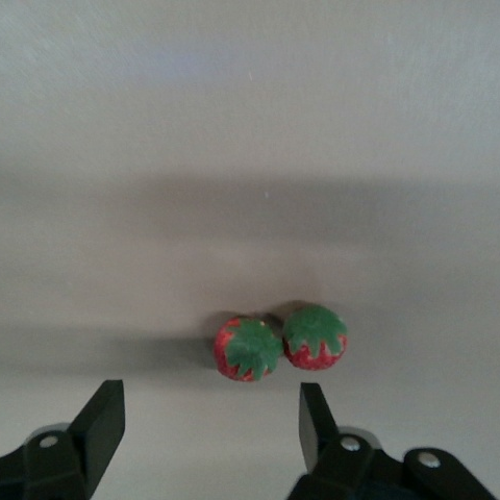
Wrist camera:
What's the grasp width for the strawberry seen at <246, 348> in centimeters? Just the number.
3.2
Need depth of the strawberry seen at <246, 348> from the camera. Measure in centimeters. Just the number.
18.2
